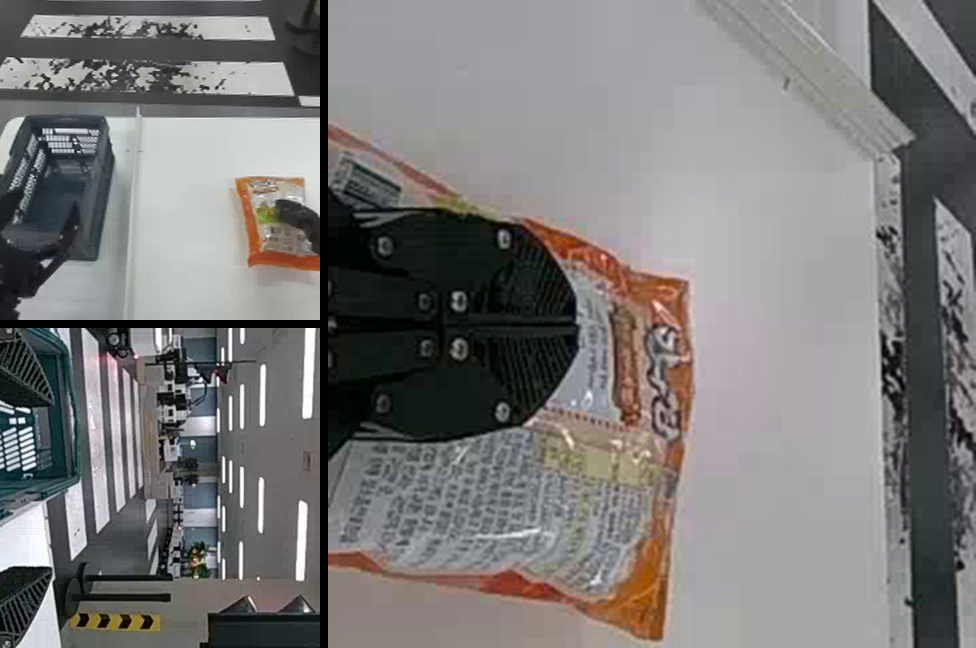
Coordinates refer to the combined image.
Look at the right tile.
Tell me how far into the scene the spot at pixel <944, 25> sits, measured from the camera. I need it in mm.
Around 3302 millimeters.
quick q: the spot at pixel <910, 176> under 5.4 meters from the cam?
Yep.
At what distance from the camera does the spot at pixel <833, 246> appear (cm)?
Around 48.6 centimeters.
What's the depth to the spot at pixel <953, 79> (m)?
Around 3.152 meters.
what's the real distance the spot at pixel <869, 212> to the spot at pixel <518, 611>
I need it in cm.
Around 45.0 centimeters.
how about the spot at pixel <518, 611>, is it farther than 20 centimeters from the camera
Yep.
